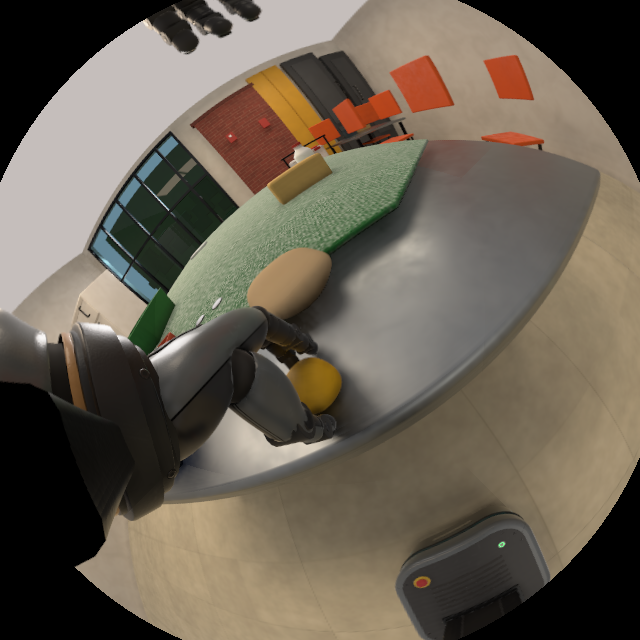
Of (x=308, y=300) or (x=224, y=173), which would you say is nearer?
(x=308, y=300)

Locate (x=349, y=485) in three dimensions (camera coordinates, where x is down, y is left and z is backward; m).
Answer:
(0.712, -0.127, -0.701)

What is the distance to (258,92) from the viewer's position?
2.30m

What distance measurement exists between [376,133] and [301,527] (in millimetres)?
6240

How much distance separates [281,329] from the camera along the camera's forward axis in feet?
0.49

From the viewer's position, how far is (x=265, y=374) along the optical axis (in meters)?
0.09

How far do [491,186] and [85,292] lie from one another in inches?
148.98

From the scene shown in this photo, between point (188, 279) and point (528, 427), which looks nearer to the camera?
point (528, 427)

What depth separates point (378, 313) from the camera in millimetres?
205

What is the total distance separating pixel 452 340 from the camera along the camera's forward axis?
145mm

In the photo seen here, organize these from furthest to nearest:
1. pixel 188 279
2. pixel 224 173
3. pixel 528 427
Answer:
pixel 224 173 → pixel 188 279 → pixel 528 427

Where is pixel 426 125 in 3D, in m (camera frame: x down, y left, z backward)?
(-4.110, -2.250, -2.647)

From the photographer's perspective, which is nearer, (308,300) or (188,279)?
(308,300)

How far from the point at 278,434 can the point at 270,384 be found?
30 mm

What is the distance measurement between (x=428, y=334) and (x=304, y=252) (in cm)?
17.8

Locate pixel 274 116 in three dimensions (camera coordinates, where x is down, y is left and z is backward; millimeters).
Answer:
(-4166, 932, -2780)

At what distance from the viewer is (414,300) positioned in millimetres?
189

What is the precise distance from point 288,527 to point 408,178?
4.459 ft

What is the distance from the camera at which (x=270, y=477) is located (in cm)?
15.7

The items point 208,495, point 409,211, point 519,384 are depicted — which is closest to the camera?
point 208,495

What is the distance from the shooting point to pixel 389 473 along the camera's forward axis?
65.7 centimetres

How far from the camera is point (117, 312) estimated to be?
2.06m

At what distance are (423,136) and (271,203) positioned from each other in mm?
4857
